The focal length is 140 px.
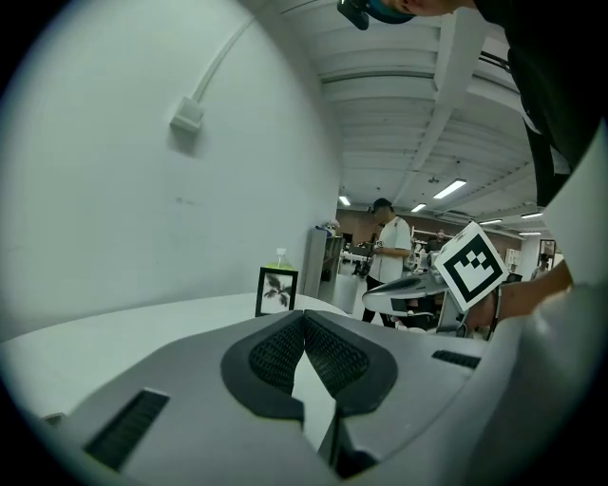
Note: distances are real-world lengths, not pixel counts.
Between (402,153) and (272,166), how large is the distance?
262.2 cm

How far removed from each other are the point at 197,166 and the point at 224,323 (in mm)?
502

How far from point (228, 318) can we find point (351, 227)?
14.099 feet

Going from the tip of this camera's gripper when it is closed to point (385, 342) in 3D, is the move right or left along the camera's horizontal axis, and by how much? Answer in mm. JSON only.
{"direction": "right", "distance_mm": 34}

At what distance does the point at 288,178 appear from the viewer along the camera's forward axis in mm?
876

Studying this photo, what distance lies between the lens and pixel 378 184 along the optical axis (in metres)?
3.508

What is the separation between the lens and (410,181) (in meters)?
2.707

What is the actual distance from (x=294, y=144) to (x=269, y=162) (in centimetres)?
31.2

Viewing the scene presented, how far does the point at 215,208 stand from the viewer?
484mm

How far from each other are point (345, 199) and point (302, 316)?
4.325 metres

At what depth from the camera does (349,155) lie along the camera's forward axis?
2.554 metres

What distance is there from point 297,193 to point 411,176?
113.83 inches

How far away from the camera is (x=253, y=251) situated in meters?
0.703

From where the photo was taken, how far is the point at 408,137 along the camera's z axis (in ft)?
5.298

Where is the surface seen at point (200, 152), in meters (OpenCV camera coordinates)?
(-0.349, -0.305, 0.381)

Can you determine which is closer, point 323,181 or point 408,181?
point 323,181

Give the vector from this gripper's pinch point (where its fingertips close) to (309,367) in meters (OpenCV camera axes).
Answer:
(0.004, 0.218, 0.140)

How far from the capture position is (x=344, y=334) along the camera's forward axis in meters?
0.071

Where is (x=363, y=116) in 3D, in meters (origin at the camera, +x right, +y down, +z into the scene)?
(0.818, -1.719, 1.509)

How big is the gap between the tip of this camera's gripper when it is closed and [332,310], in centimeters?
45.2

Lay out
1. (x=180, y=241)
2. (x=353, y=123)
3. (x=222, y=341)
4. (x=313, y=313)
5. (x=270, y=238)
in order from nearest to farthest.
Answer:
(x=222, y=341), (x=313, y=313), (x=180, y=241), (x=270, y=238), (x=353, y=123)

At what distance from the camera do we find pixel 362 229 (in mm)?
4120

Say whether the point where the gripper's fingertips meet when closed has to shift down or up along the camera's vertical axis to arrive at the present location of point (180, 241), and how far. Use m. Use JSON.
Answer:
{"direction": "up", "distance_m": 0.054}

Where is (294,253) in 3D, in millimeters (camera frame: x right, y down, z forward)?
(-67, 96, 1114)

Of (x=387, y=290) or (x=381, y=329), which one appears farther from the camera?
(x=387, y=290)

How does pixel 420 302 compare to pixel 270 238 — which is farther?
pixel 270 238

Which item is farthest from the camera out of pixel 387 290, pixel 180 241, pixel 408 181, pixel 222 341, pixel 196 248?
pixel 408 181
